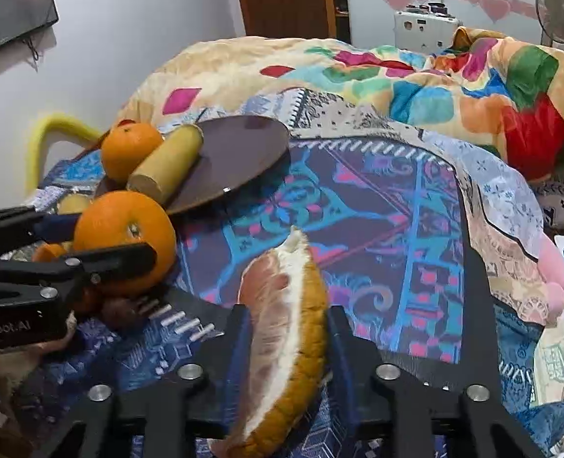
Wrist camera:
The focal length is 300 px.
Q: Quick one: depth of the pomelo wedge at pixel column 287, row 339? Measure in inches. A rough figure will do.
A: 4
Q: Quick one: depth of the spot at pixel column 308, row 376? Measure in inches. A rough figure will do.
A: 4
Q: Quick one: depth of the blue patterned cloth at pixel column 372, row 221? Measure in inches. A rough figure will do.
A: 8
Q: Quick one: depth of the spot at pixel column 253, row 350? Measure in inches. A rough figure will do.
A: 4
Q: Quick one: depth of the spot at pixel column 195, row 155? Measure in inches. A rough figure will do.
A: 11
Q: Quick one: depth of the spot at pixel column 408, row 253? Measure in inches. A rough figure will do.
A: 7
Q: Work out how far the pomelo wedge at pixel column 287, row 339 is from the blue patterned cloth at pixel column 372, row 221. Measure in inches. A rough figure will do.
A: 5
